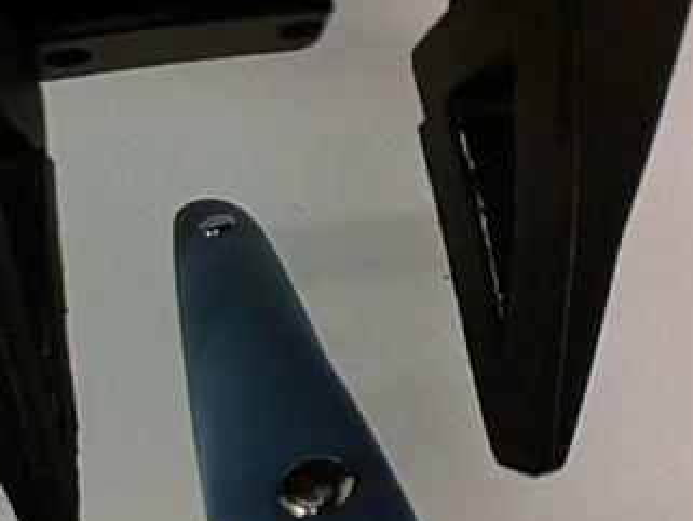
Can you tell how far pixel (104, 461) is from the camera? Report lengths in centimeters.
31.4 cm
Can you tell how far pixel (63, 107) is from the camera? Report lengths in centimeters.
38.9 cm
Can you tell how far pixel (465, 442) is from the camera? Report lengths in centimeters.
35.9 cm
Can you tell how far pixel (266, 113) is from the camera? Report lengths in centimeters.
41.6 cm
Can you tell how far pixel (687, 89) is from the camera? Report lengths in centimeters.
51.8 cm
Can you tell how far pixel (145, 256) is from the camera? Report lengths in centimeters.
36.1 cm
